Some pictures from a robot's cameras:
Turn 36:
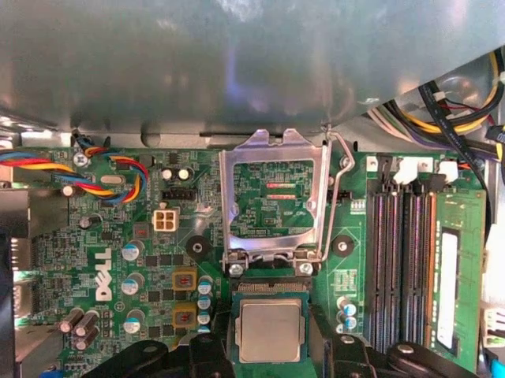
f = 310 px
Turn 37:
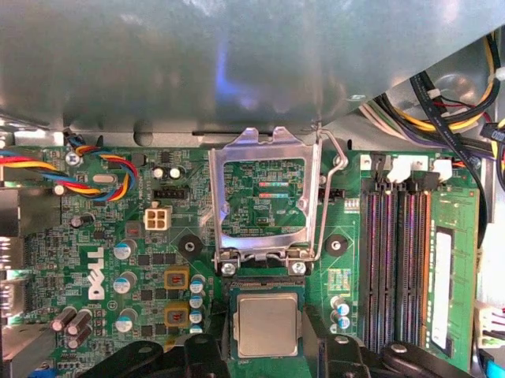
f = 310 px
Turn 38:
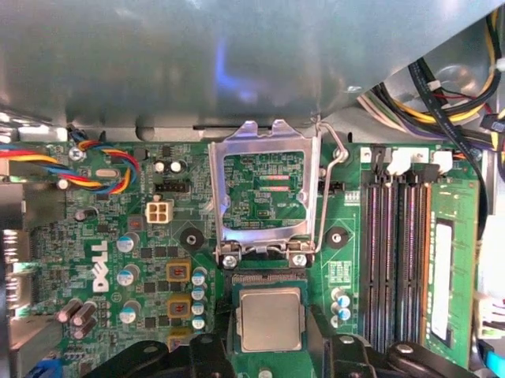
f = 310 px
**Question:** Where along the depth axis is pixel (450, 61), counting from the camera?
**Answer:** about 17.5 centimetres

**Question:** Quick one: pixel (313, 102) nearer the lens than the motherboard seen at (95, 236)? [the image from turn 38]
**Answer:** yes

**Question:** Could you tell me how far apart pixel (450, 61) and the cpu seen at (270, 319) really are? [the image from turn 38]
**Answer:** about 17.4 centimetres

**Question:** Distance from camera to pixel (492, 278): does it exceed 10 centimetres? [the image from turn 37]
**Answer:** yes

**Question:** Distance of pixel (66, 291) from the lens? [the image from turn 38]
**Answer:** about 15.8 centimetres

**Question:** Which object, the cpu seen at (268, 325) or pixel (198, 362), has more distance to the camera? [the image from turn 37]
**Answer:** the cpu seen at (268, 325)

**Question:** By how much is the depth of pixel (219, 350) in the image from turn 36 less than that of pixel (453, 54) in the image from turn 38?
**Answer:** 7.1 centimetres

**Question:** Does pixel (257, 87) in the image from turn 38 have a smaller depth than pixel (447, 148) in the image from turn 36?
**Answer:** yes

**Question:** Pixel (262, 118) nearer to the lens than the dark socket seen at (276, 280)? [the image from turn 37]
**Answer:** yes

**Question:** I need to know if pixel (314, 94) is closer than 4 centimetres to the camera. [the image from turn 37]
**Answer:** no

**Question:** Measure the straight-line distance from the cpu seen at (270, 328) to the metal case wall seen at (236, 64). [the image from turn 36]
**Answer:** about 12.6 centimetres

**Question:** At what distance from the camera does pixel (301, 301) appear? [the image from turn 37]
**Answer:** about 15.3 centimetres

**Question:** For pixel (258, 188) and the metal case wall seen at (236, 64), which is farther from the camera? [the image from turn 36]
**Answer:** pixel (258, 188)

